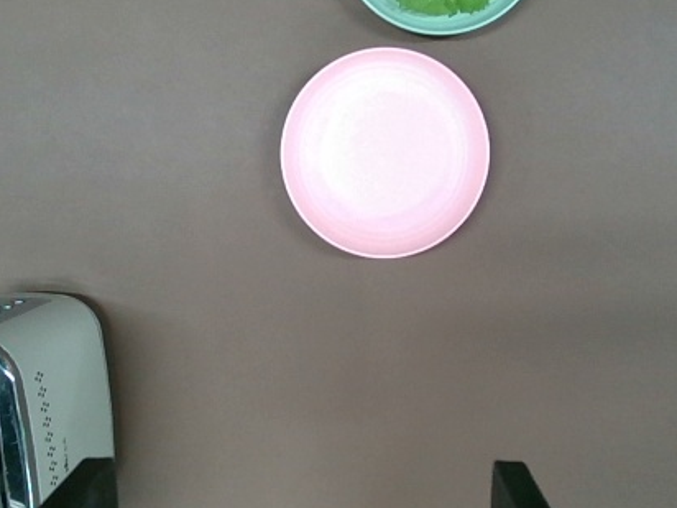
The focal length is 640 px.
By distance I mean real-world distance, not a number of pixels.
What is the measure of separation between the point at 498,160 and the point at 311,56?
0.21m

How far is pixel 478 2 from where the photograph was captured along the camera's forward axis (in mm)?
600

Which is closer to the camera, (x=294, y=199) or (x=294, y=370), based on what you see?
(x=294, y=199)

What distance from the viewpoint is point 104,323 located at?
2.204 ft

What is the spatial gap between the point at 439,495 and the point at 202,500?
0.26 m

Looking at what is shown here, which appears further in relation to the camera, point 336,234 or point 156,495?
point 156,495

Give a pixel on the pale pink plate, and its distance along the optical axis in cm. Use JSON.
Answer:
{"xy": [385, 152], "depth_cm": 63.3}

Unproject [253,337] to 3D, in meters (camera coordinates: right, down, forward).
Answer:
(-0.088, 0.088, 0.668)

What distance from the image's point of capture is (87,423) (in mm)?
615

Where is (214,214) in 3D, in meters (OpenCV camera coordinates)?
(-0.127, -0.040, 0.652)

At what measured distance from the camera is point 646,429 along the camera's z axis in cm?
66.3

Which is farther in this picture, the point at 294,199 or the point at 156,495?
the point at 156,495

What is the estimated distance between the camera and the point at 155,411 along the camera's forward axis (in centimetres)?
68.3

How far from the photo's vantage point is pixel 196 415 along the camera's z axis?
0.68 metres

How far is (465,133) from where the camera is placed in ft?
2.02

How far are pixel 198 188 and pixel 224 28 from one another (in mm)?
159

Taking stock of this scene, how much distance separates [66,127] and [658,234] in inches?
23.87

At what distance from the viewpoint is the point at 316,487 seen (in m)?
0.69
